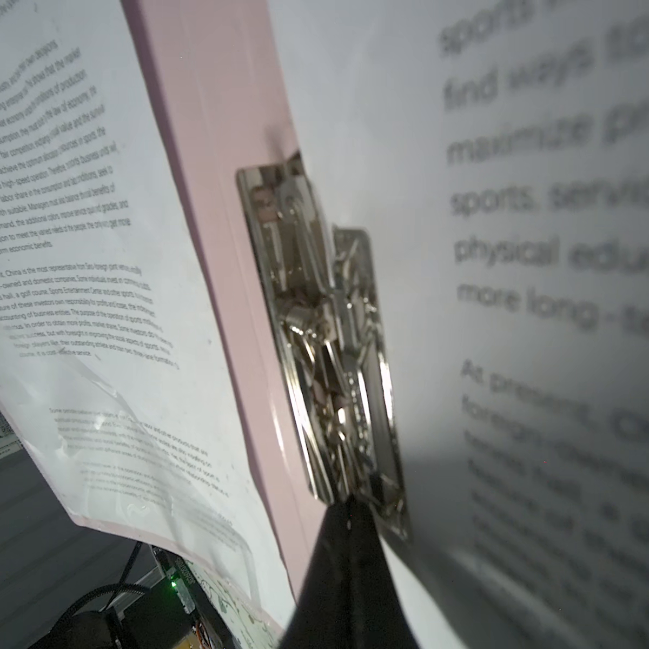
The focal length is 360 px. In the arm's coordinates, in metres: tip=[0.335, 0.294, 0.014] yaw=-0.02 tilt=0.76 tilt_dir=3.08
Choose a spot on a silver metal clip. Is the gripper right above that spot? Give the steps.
Silver metal clip: at (328, 336)
Spot straight below the gripper: (354, 516)
Gap right in the picture ≈ -0.007 m
Gap up in the picture ≈ 0.048 m
Picture right, in the arm's axes = (cos(yaw), sin(yaw)) = (cos(-0.02), sin(-0.02)) = (1.000, -0.020)
Picture up, in the arm's axes = (-sin(yaw), cos(yaw)) = (0.020, 1.000)
Move = gap right * picture right + gap up * picture up = -0.007 * (1.000, -0.020) + 0.048 * (0.020, 1.000) = (-0.006, 0.048) m
Goal = tip + move = (0.335, 0.294) + (-0.006, 0.048) = (0.329, 0.342) m
Distance to move = sqrt((-0.006)^2 + 0.048^2) = 0.048 m
Lined up (within 0.02 m)? 0.048 >= 0.02, so no
